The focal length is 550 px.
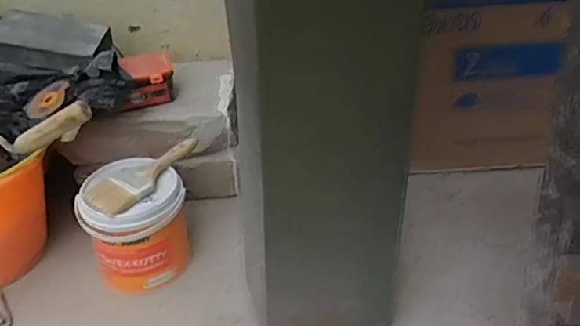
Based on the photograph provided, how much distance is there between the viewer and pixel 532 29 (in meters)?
1.033

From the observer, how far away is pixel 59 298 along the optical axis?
0.887m

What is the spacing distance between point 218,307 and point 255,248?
122 mm

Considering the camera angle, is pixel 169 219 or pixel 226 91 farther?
pixel 226 91

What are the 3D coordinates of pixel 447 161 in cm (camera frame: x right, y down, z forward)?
(32.7, -0.4, 114.1)

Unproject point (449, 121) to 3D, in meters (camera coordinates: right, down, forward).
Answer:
(0.325, -0.085, 1.121)

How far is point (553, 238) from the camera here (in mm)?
564

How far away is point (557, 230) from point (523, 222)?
18.89 inches

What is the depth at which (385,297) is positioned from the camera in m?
0.853

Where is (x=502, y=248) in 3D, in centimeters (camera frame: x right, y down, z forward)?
(36.9, 14.8, 95.9)

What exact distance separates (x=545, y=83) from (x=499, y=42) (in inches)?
4.81

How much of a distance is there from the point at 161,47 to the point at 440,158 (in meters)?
0.621

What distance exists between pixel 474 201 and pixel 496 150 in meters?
0.121

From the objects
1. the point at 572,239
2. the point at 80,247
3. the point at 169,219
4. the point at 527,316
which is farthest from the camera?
the point at 80,247

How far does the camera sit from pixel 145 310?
2.887ft

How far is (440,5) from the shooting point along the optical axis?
1.009 m

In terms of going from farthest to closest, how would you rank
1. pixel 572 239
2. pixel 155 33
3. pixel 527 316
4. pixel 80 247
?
pixel 155 33, pixel 80 247, pixel 527 316, pixel 572 239

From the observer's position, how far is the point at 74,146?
102.2 centimetres

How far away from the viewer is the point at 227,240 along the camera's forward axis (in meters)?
0.995

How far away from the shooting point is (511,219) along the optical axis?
1.028 metres

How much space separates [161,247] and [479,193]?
24.93 inches

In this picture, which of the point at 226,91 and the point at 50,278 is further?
the point at 226,91
